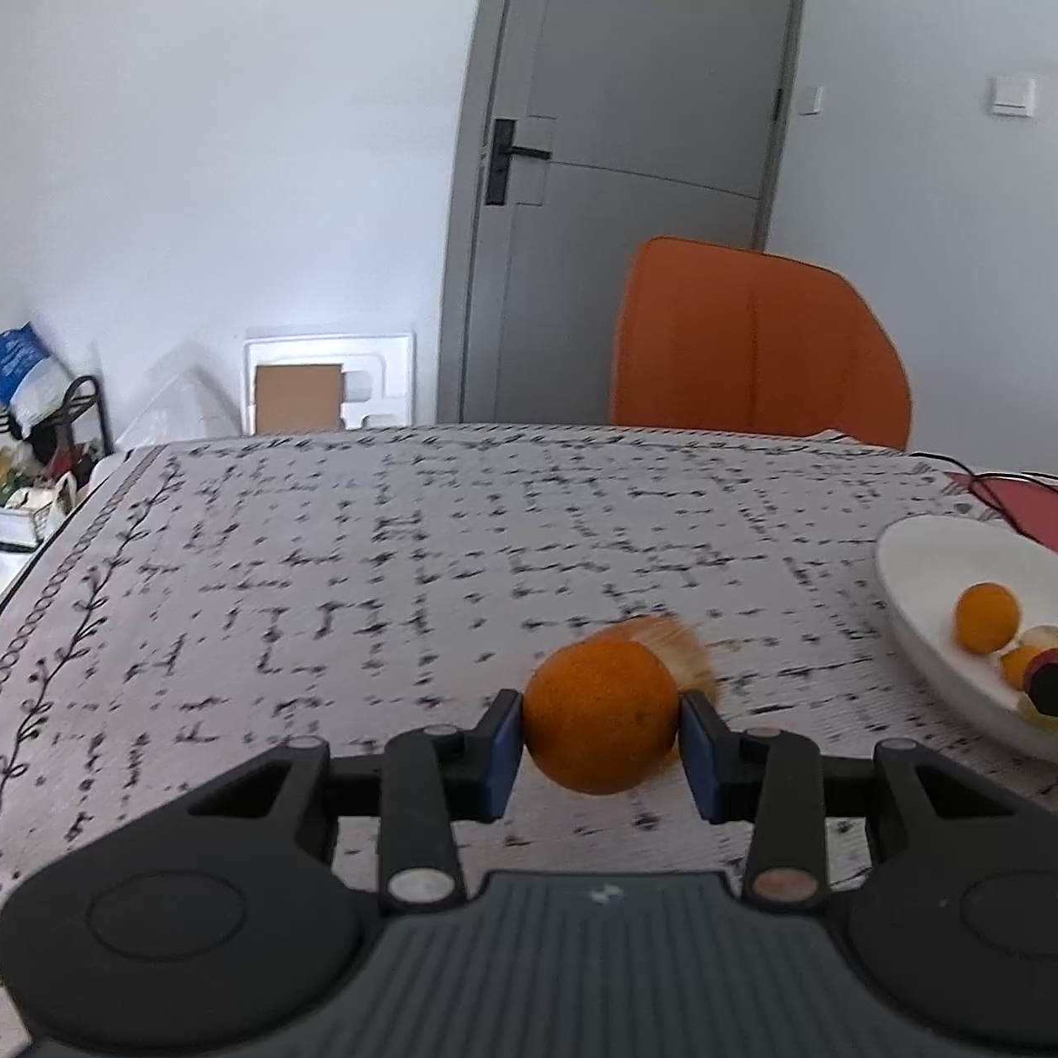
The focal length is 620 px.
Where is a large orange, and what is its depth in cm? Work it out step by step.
Location: (599, 706)
Endpoints: (523, 716), (677, 716)
Size in pixels = 677 − 523 = 154 px
True size ≈ 3.3 cm
Depth = focal length × true size ÷ size in pixels = 620 × 3.3 ÷ 154 = 13.3 cm
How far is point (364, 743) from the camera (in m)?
0.195
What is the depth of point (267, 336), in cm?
137.5
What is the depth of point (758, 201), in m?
1.531
